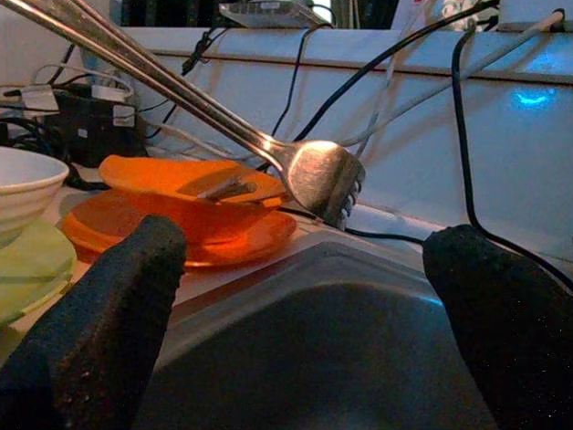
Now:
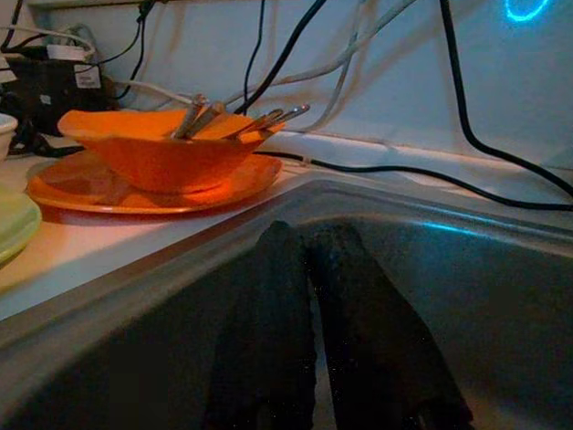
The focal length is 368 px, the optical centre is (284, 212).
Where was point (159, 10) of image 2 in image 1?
[199, 66]
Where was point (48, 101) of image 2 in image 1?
[85, 135]
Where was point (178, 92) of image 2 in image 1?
[205, 140]
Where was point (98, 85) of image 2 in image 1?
[132, 124]
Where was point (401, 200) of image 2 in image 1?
[404, 271]
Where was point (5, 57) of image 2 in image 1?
[53, 92]
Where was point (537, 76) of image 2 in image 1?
[539, 171]
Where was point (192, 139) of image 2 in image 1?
[219, 201]
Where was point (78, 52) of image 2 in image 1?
[119, 94]
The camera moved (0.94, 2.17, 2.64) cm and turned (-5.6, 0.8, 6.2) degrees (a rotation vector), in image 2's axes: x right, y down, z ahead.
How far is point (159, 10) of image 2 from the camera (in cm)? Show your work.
Match in image 1: (199, 66)
Lens distortion: small
Corrected for the turn = (199, 66) rotated by (5.6, -0.8, -6.2) degrees = (172, 33)
Disparity in y = 33 - 10 = 23 px
Pixels from centre = 33 - 212 = -179 px
Depth = (focal length * move down - pixels from centre * move ahead) / disparity = (368 * 2.17 - (-179) * 2.64) / 23 = (798.56 - (-472.56)) / 23 = 1271.12 / 23 = 55.3 cm
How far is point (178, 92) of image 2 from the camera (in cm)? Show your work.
Match in image 1: (205, 140)
Lens distortion: small
Corrected for the turn = (205, 140) rotated by (5.6, -0.8, -6.2) degrees = (188, 111)
Disparity in y = 111 - 92 = 19 px
Pixels from centre = 111 - 212 = -101 px
Depth = (focal length * move down - pixels from centre * move ahead) / disparity = (368 * 2.17 - (-101) * 2.64) / 19 = (798.56 - (-266.64)) / 19 = 1065.2 / 19 = 56.1 cm
